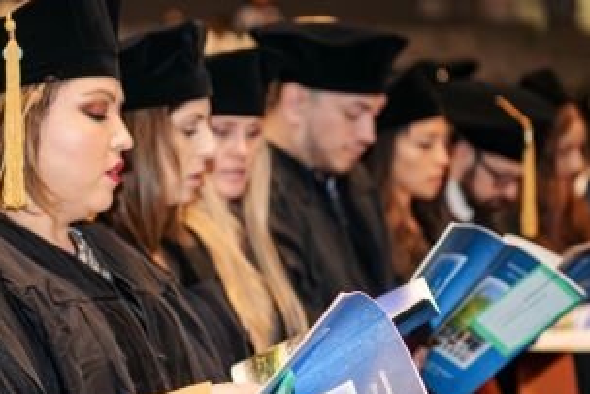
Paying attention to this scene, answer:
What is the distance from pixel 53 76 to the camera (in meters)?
3.55

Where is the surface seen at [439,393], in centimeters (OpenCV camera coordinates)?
(39, 53, 450)

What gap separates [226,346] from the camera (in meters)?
4.31

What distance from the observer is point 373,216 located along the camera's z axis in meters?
5.50

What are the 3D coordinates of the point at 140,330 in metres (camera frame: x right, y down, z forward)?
(-0.34, 0.29, 3.62)

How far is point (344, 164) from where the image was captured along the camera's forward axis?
5.31m

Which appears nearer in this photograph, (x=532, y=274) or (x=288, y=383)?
(x=288, y=383)

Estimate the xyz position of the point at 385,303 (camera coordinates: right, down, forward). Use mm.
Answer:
(165, 195, 3057)

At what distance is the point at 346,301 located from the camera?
2.50 meters

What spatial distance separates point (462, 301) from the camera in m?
4.16

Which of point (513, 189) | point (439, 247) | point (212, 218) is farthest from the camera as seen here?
point (513, 189)

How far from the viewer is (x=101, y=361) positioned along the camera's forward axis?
341 cm

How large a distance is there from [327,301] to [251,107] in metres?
0.66

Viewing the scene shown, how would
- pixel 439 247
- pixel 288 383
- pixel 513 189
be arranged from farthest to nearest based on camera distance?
pixel 513 189 > pixel 439 247 > pixel 288 383

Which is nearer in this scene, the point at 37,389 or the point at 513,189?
the point at 37,389

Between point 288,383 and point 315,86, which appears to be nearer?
point 288,383

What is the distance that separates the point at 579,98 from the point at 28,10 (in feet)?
18.3

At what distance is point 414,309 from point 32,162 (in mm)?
948

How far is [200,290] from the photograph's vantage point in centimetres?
442

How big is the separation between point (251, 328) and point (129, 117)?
73 cm

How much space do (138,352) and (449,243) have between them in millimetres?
774

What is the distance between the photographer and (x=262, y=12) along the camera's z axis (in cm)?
1863

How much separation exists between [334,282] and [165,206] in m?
1.04
